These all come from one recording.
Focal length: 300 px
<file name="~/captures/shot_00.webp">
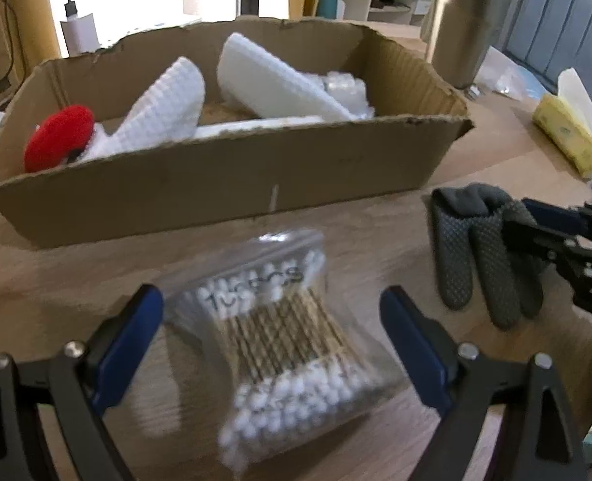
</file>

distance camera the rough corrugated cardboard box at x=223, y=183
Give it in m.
0.123 metres
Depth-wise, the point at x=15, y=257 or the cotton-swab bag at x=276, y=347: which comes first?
the cotton-swab bag at x=276, y=347
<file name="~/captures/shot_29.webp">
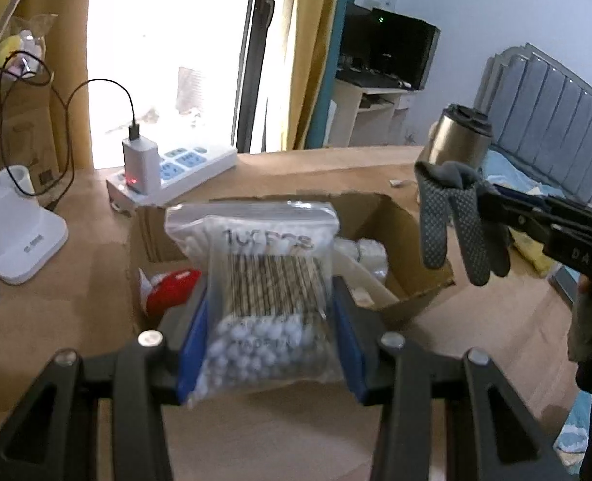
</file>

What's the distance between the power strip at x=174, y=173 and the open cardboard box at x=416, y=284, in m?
0.308 metres
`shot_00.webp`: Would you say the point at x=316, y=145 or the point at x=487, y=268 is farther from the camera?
the point at x=487, y=268
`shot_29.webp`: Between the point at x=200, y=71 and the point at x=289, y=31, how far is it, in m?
0.908 metres
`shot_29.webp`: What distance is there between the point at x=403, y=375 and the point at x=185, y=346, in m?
0.060 metres
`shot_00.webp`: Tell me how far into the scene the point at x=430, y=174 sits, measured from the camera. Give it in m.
0.175 metres
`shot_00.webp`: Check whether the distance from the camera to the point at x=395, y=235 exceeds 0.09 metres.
yes
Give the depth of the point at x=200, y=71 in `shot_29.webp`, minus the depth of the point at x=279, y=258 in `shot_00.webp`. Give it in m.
1.318 metres
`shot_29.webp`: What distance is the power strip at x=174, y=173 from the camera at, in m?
0.340 metres
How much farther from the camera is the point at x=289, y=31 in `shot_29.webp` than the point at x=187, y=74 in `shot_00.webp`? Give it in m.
0.652 metres
